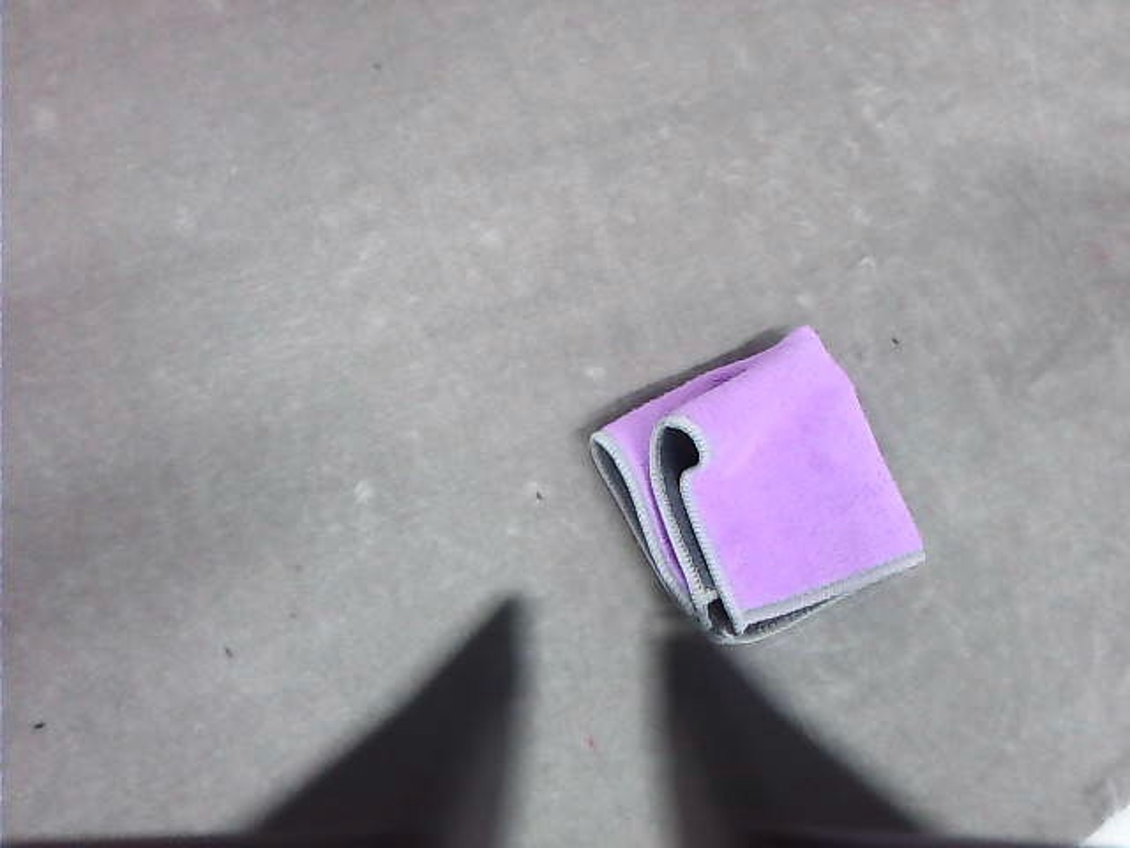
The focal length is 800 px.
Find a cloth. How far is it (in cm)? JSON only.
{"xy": [754, 490], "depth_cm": 39.1}
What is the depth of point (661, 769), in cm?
35.6
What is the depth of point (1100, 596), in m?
0.43
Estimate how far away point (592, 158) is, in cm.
44.0
